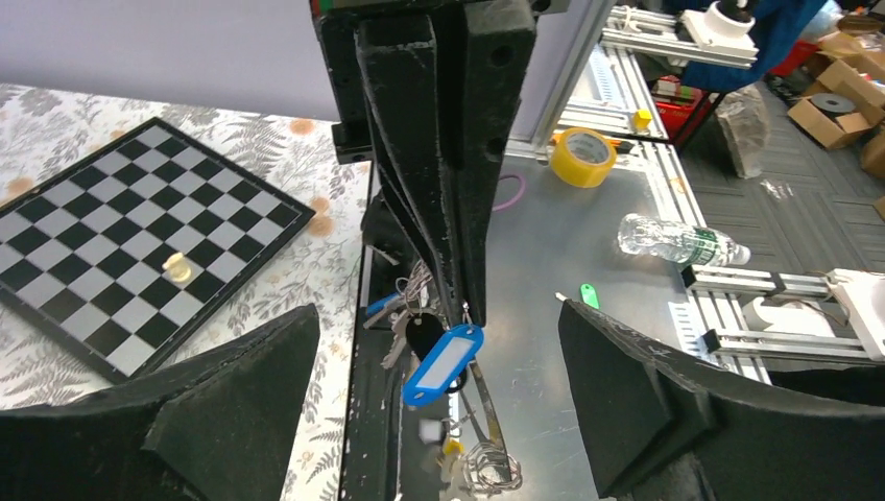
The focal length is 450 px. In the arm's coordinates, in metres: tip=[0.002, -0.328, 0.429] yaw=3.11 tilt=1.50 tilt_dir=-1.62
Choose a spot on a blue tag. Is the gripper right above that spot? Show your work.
Blue tag: at (456, 349)
Where the gripper would land: (417, 372)
Gap right in the image ≈ 0.015 m
Gap up in the image ≈ 0.007 m
Image right, in the arm's axes = (cos(yaw), sin(yaw)) = (cos(3.11), sin(3.11)) = (-1.000, 0.032)
Image up, in the arm's axes = (-sin(yaw), cos(yaw)) = (-0.032, -1.000)
Move = gap right × image right + gap up × image up = 0.015 × (-1.000, 0.032) + 0.007 × (-0.032, -1.000) = (-0.015, -0.007) m
New position = tip + move = (0.002, -0.328) + (-0.015, -0.007) = (-0.013, -0.335) m
Length of the move = √((-0.015)² + (-0.007)²) = 0.017 m
Lined up (within 0.02 m)? 0.017 < 0.02, so yes
